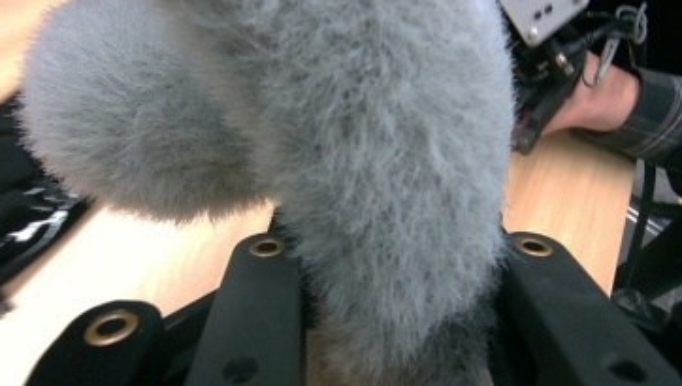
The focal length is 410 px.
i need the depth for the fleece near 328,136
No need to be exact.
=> 6 cm
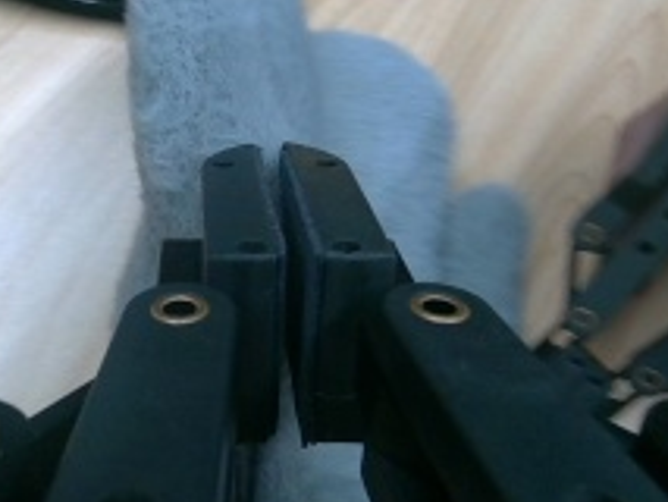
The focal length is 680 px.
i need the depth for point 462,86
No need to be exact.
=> 30 cm
